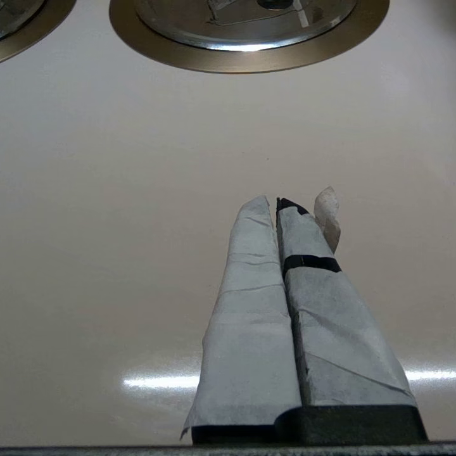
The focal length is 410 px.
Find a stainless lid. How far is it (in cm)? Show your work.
Pixel: (209, 24)
Edges: (148, 25), (335, 25)
Size in the image = 335 - 148 = 187 px
Physical size ~ 19.2 cm
Depth = focal length * physical size / size in the image = 410 * 19.2 / 187 = 42.1 cm
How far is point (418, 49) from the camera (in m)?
0.39
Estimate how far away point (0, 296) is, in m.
0.25
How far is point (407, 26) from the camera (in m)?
0.41
